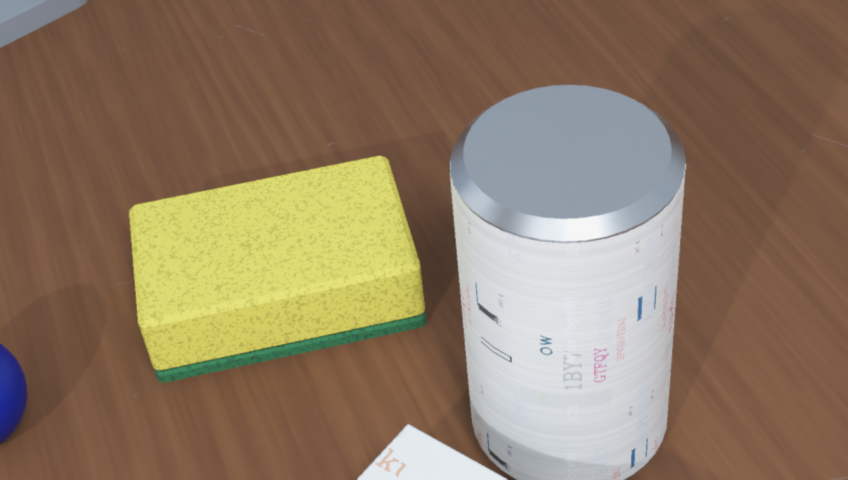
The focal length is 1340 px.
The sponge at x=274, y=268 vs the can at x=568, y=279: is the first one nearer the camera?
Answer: no
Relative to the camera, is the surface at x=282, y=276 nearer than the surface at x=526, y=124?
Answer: no
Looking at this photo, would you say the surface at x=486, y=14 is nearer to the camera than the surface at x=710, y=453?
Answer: no
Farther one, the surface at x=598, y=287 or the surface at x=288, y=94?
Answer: the surface at x=288, y=94
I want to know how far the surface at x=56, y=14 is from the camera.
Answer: about 0.663 metres
